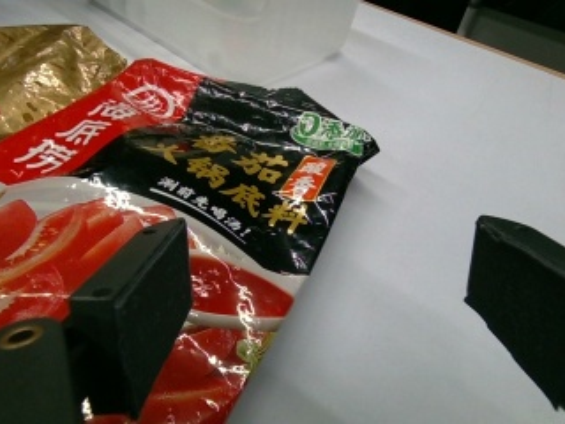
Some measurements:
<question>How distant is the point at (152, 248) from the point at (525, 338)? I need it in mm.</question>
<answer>79</answer>
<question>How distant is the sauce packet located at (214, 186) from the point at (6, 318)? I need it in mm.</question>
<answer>81</answer>
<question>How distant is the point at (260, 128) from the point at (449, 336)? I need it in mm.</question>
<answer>132</answer>
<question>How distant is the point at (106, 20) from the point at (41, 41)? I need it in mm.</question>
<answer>131</answer>
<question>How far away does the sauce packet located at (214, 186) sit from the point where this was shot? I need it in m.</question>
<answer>0.157</answer>
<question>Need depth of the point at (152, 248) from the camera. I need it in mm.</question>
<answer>81</answer>
